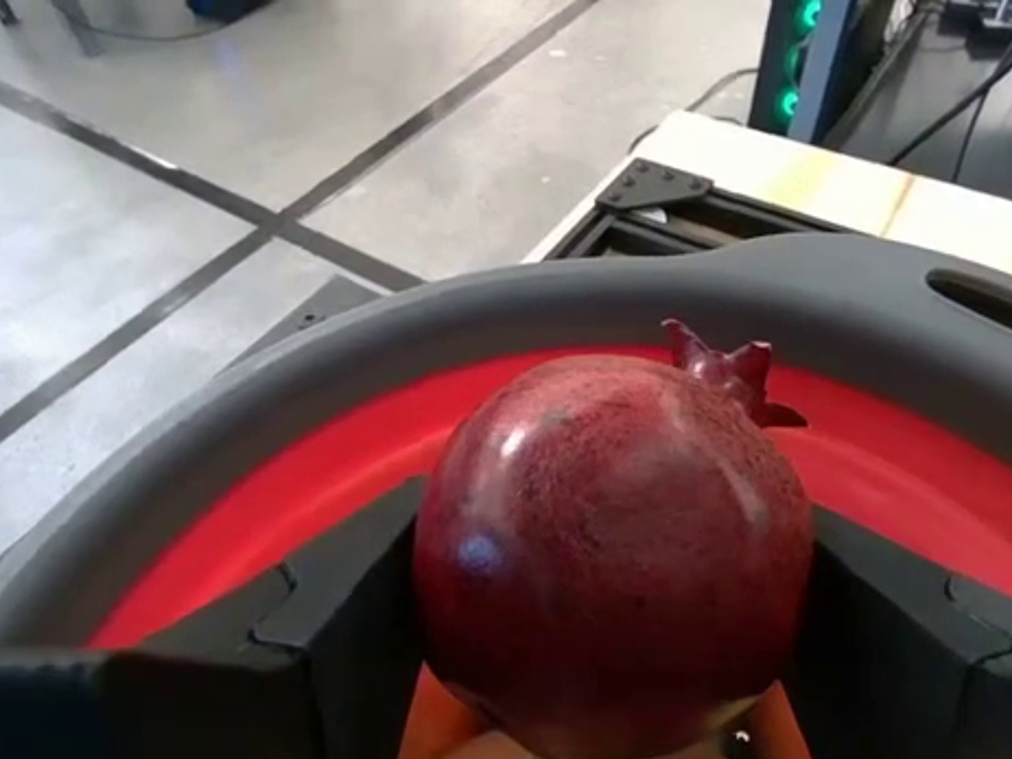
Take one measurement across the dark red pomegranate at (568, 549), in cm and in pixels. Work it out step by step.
True span ~ 4.6 cm
Edges: (413, 564), (809, 526)
Span in the image = sqrt((809 - 413)**2 + (564 - 526)**2) = 398 px
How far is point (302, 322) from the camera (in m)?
0.255
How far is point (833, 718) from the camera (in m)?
0.081
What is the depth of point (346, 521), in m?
0.088
